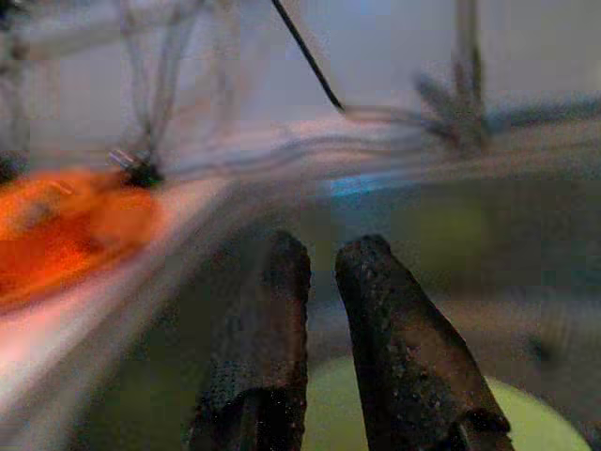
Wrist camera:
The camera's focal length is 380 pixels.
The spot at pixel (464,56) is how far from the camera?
roughly 345 mm
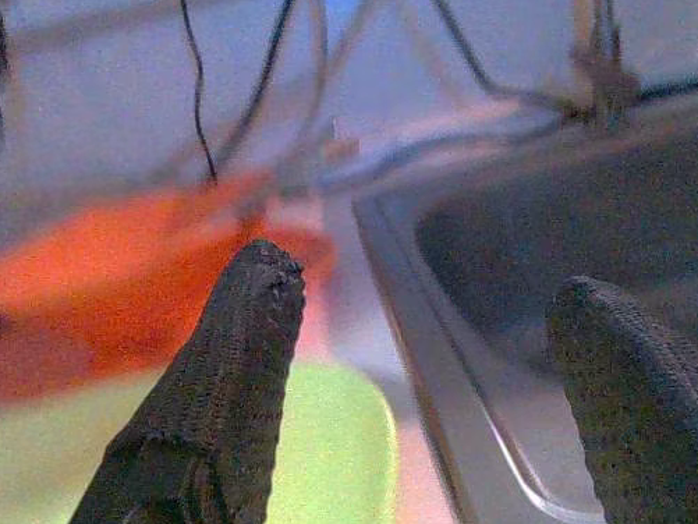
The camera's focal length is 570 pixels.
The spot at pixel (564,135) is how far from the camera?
roughly 520 mm
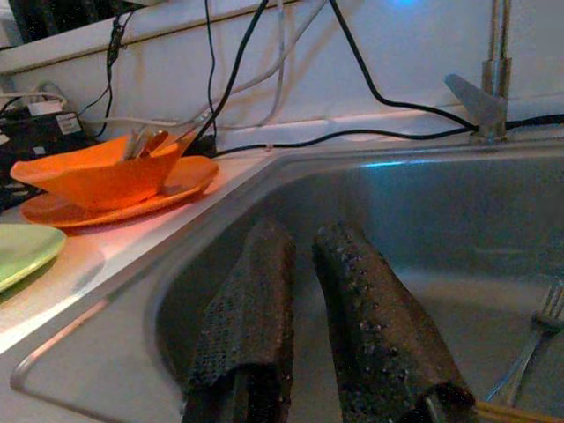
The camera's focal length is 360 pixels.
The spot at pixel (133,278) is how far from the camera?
roughly 238 mm
